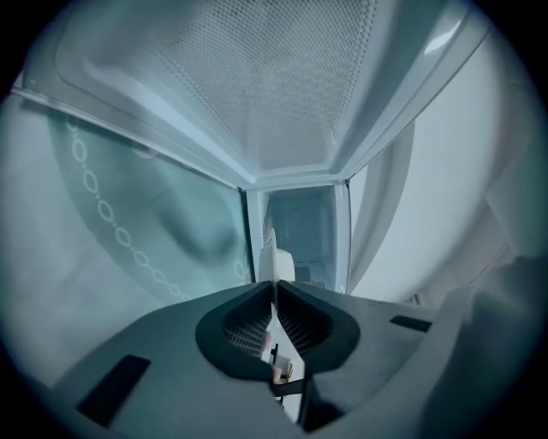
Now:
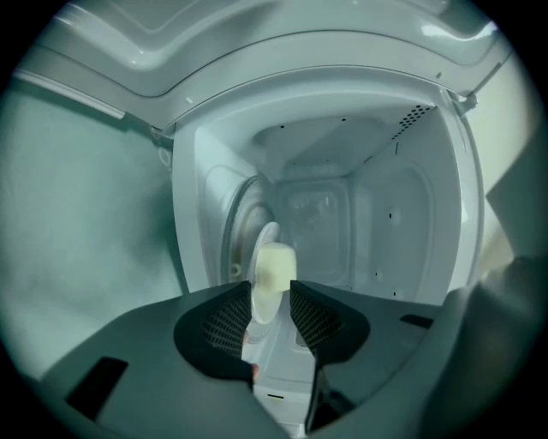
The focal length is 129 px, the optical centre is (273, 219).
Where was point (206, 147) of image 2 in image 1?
[260, 196]
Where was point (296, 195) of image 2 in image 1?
[288, 204]
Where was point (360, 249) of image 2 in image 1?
[323, 235]
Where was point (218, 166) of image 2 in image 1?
[262, 201]
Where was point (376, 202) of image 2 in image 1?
[327, 210]
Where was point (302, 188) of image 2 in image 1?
[291, 200]
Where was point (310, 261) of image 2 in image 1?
[296, 242]
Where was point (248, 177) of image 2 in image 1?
[268, 201]
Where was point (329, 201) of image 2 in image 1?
[306, 208]
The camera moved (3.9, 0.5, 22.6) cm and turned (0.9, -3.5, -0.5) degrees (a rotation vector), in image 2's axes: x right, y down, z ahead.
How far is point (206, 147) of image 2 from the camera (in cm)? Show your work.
In image 1: (260, 196)
Lens distortion: too large to triangulate
Estimated depth ≈ 8.6 cm
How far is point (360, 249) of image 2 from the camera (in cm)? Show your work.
In image 1: (323, 235)
Lens distortion: too large to triangulate
Estimated depth ≈ 23.9 cm
